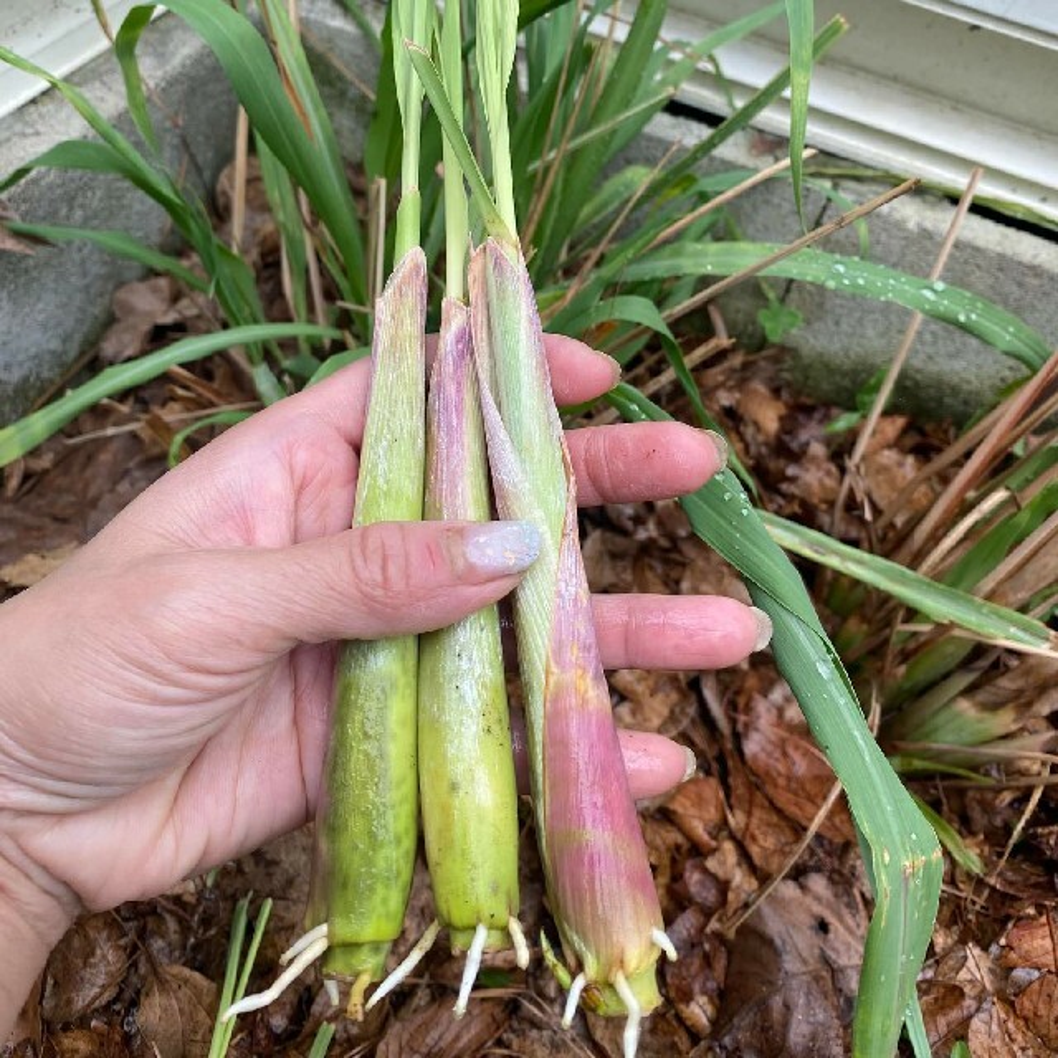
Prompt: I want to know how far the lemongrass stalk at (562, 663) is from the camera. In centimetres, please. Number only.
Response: 32.3

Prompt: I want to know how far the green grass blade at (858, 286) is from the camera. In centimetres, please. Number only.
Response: 40.1

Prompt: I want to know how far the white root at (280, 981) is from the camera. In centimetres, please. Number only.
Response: 30.3

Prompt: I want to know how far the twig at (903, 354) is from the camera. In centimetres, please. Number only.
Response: 43.0

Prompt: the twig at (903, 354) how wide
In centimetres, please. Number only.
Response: 0.4

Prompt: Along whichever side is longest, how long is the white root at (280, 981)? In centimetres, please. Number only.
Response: 2.7

